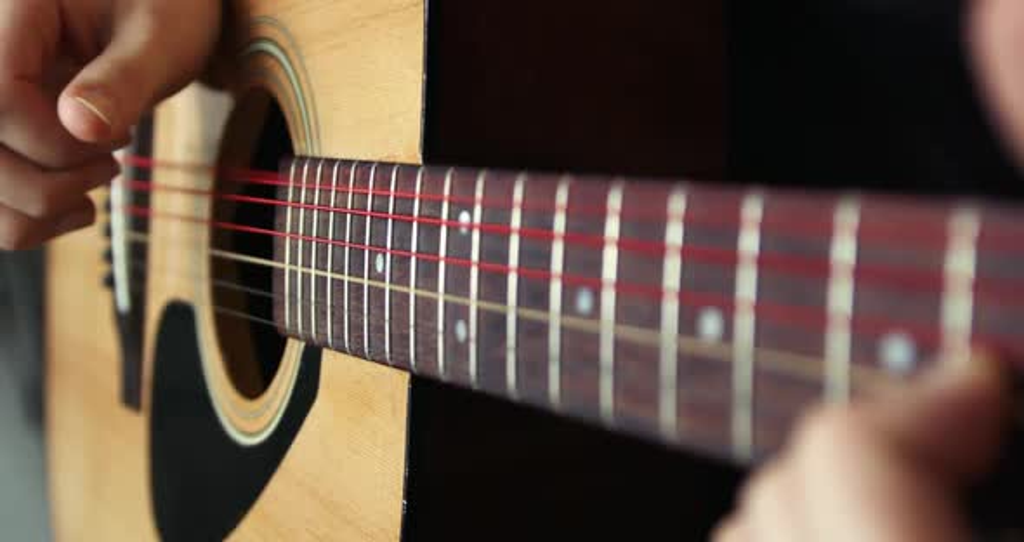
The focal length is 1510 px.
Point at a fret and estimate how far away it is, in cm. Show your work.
Pixel: (743, 325)
Opposite edges: (740, 457), (750, 193)
Apparent span = √((750 - 740)² + (457 - 193)²) = 264 px
Physical span ≈ 4.9 cm
Depth = focal length × physical span / apparent span = 1510 × 4.9 / 264 = 28.0 cm
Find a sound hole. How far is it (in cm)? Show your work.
Pixel: (249, 275)
Opposite edges: (245, 393), (256, 91)
Apparent span = √((256 - 245)² + (393 - 91)²) = 302 px
Physical span ≈ 10.0 cm
Depth = focal length × physical span / apparent span = 1510 × 10.0 / 302 = 50.0 cm
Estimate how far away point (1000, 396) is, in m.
0.25
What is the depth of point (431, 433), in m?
0.38
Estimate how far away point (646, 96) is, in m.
0.41
